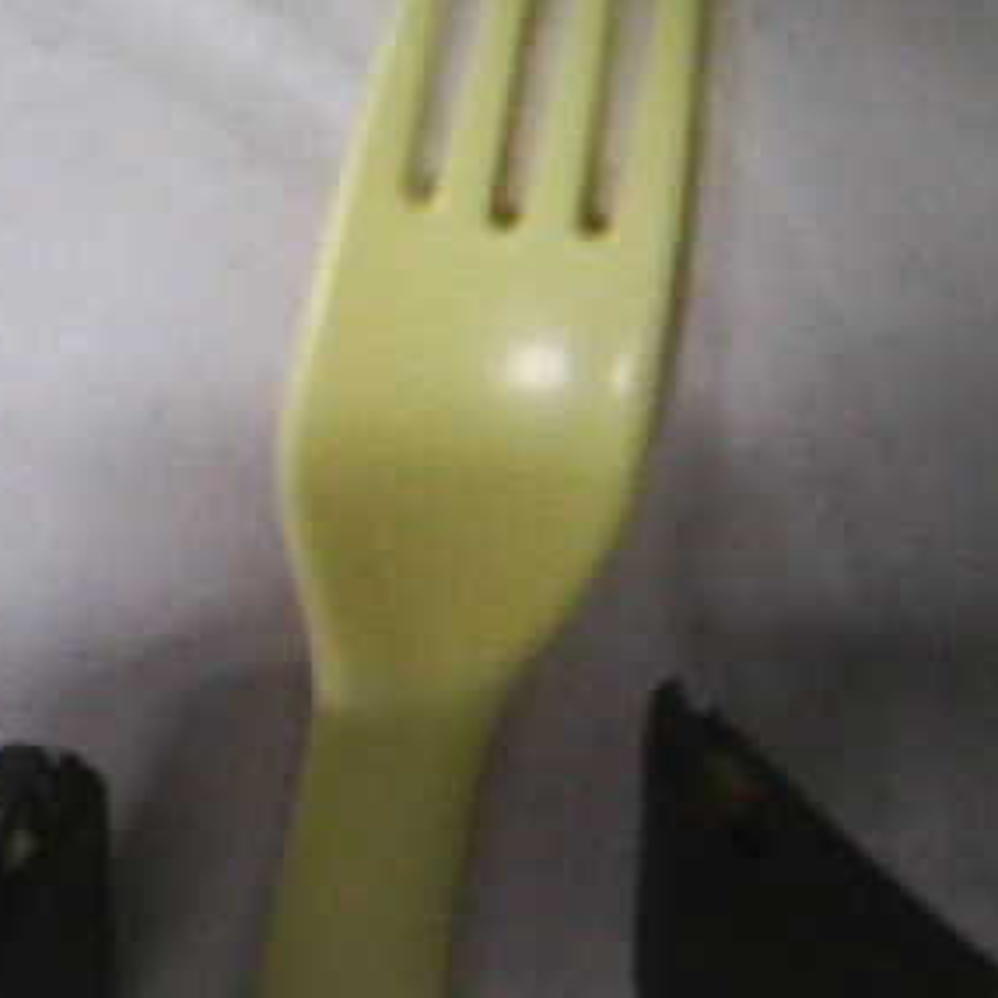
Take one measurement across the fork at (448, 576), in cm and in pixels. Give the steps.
Physical size ~ 2.0 cm
Opposite edges: (289, 537), (575, 607)
Size in pixels = sqrt((575 - 289)**2 + (607 - 537)**2) = 294 px
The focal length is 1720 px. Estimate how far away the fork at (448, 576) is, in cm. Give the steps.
Distance from the camera = focal length * physical size / size in pixels = 1720 * 2.0 / 294 = 11.7 cm
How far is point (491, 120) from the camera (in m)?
0.115
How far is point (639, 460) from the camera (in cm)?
11.5
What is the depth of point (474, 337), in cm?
11.5
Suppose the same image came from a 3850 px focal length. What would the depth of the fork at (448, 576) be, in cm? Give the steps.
Distance from the camera = focal length * physical size / size in pixels = 3850 * 2.0 / 294 = 26.2 cm
